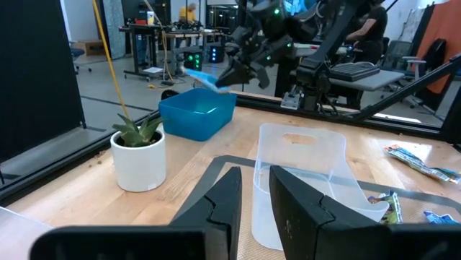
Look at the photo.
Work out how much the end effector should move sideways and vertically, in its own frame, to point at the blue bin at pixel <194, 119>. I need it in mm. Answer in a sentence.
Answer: Move 93 mm to the left and 90 mm down.
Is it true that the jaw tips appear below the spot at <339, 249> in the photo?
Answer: No.
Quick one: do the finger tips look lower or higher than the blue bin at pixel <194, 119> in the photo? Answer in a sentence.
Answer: The finger tips are lower in the photo.
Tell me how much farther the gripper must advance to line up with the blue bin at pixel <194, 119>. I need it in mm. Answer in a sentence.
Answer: That'd be 384 mm.
